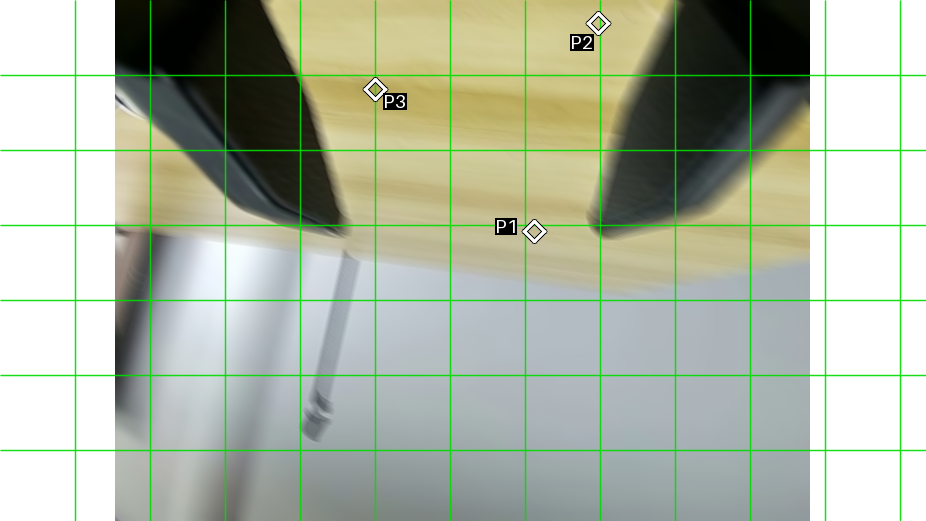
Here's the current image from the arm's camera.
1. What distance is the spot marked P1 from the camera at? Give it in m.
0.424 m
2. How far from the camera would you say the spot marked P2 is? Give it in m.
0.140 m
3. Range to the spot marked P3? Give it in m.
0.201 m
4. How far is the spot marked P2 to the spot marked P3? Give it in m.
0.126 m
